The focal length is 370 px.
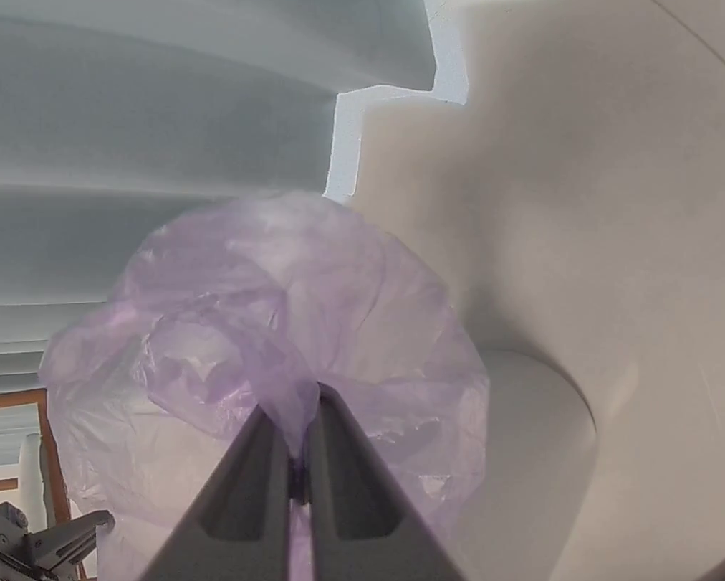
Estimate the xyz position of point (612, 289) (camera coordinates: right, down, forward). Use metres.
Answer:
(0.203, 0.007, 0.279)

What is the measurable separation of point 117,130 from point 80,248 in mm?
203

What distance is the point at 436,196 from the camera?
381mm

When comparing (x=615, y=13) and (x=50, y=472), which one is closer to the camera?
(x=615, y=13)

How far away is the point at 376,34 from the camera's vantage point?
0.867 ft

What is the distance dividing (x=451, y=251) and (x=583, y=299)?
0.136m

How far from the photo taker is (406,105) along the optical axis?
381mm

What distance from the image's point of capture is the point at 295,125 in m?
0.412

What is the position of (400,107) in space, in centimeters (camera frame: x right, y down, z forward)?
(4.8, -20.3, 38.7)

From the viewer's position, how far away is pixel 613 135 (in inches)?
9.96

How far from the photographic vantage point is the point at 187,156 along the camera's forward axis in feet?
1.103

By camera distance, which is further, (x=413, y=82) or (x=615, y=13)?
(x=413, y=82)

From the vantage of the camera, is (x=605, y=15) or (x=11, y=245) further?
(x=11, y=245)

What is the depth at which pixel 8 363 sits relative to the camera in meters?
0.553

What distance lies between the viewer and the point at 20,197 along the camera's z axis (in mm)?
318

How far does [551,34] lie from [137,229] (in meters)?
0.534

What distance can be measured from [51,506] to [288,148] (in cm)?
64.2

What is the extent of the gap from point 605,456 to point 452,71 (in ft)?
1.274

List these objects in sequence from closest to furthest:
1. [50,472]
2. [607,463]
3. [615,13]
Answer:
[615,13] → [607,463] → [50,472]

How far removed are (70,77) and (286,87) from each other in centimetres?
23.7

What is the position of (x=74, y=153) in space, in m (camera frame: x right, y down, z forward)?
(-0.261, -0.113, 0.257)

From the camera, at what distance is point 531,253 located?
0.323m

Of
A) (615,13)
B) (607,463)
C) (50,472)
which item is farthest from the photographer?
(50,472)
